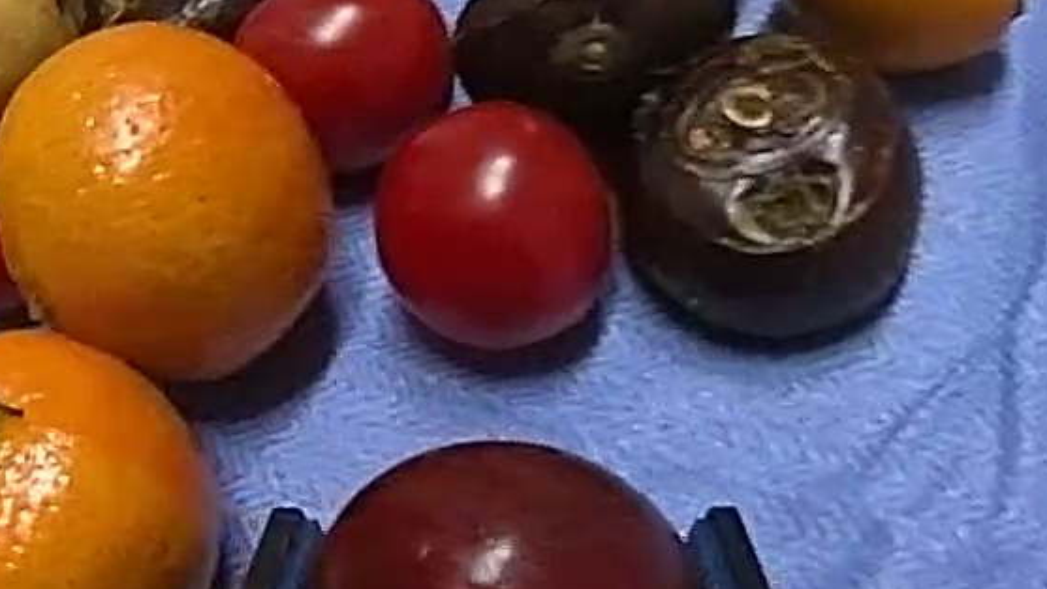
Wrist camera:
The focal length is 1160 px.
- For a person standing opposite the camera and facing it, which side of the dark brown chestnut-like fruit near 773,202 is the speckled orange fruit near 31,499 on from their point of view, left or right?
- Right.
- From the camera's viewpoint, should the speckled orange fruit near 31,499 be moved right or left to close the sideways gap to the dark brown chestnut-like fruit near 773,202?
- Right.
